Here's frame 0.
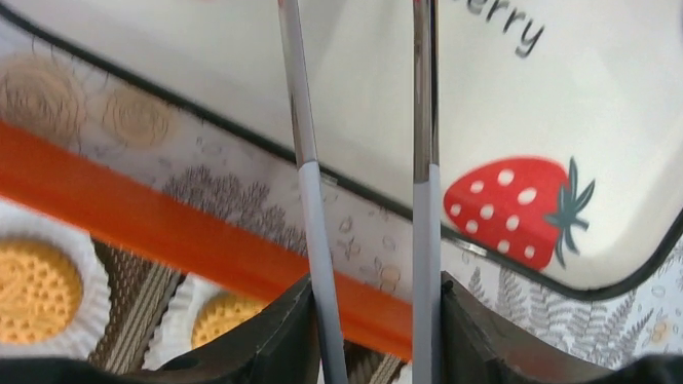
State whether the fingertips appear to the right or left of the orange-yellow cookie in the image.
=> right
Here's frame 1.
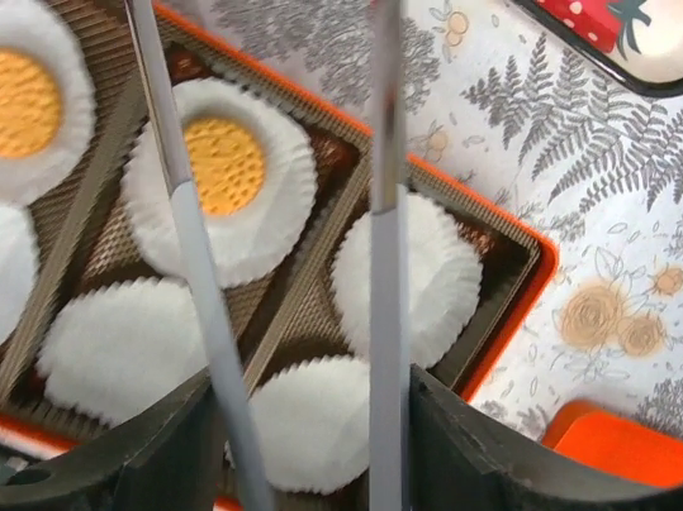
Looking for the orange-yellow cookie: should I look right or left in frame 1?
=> left
